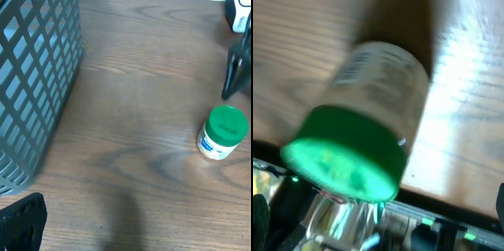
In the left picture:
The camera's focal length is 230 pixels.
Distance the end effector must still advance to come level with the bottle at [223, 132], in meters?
Close to 0.23 meters.

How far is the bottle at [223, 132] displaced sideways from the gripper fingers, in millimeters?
Estimate: 109 millimeters right.

